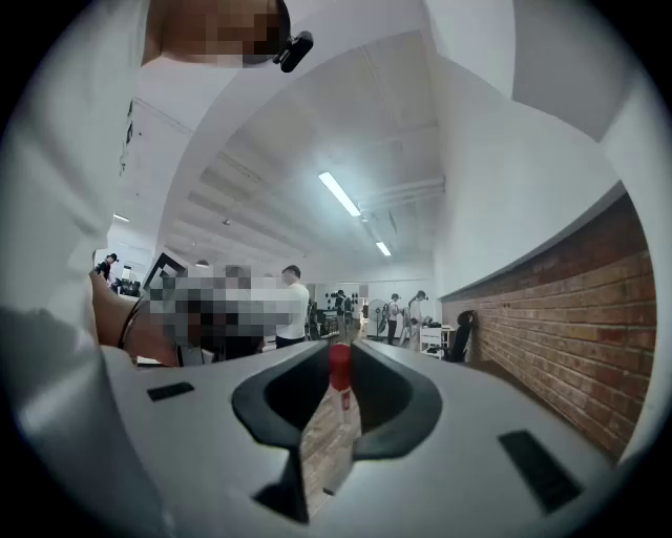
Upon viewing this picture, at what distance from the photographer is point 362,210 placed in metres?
2.56

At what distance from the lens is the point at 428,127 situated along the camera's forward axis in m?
1.29

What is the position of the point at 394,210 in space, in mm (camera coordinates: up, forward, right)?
(1173, 3215, 1204)

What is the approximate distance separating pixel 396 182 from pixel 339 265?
3.88 meters

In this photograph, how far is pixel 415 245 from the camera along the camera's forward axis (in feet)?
15.76

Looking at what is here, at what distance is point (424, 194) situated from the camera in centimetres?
203.2

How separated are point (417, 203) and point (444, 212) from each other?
74.4cm

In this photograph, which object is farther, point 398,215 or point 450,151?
point 398,215

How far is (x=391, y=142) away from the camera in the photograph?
1683 millimetres

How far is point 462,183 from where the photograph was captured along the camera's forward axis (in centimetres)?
111.8

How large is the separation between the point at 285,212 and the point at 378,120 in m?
3.01

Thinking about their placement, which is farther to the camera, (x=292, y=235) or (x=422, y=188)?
(x=292, y=235)

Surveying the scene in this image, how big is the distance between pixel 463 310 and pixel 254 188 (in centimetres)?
444.5

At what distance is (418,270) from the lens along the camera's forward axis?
5.23 m

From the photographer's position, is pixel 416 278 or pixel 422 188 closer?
pixel 422 188

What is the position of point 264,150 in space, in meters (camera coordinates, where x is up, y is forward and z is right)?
(1.816, 2.066, -1.178)

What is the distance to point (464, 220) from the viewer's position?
128.0cm

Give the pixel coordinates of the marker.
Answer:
(339, 366)
